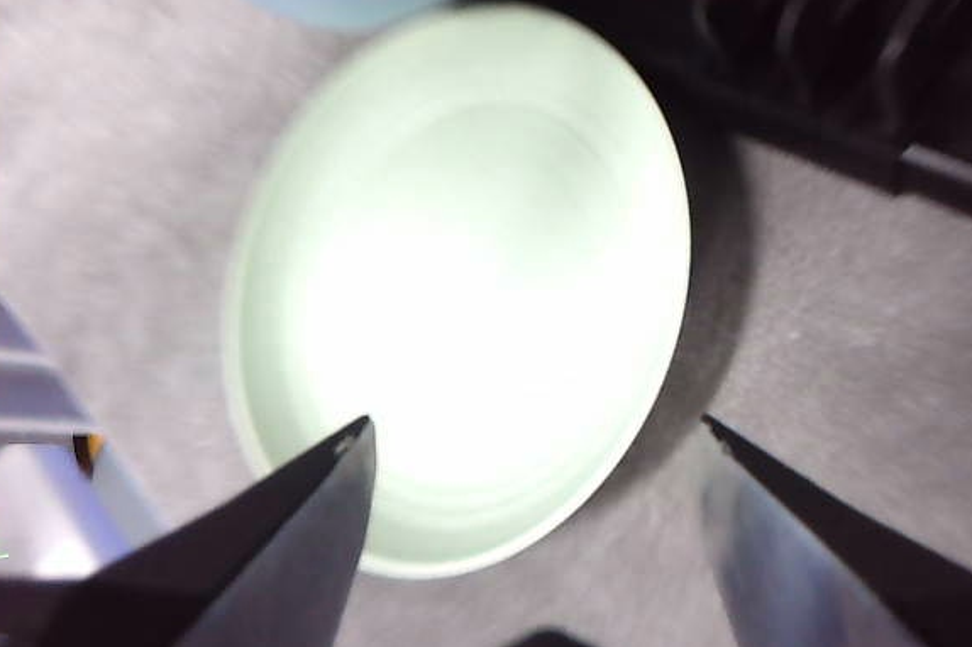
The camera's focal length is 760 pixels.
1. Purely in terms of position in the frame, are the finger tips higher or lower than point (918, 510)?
In the frame, the finger tips appear higher than point (918, 510).
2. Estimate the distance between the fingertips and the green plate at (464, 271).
Around 6.6 inches, I'd say.
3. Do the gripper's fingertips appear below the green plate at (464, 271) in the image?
Yes.
